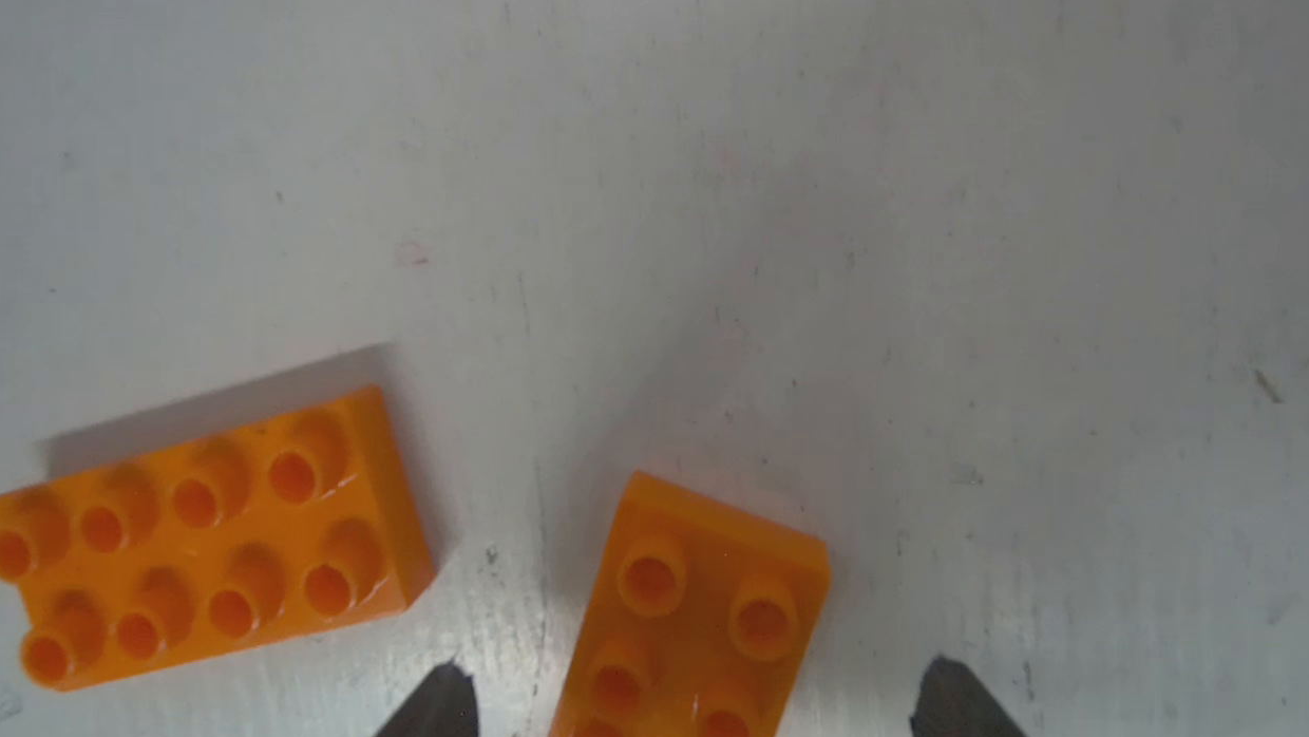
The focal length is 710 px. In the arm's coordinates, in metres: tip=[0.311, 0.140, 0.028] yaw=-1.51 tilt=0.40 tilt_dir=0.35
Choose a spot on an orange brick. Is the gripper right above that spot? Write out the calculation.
Orange brick: pixel (674, 691)
Spot straight below the gripper: (659, 676)
Offset right in the image ~ 0.002 m
Offset up in the image ~ -0.001 m
Image right, in the arm's axes = (cos(yaw), sin(yaw)) = (cos(-1.51), sin(-1.51)) = (0.061, -0.998)
Image up, in the arm's axes = (-sin(yaw), cos(yaw)) = (0.998, 0.061)
Move = offset right * image right + offset up * image up = 0.002 * (0.061, -0.998) + (-0.001) * (0.998, 0.061) = (-0.001, -0.002) m
New position = tip + move = (0.311, 0.140) + (-0.001, -0.002) = (0.310, 0.138) m
Distance to move = sqrt((-0.001)**2 + (-0.002)**2) = 0.002 m
Lined up (within 0.02 m)? 0.002 < 0.02, so yes
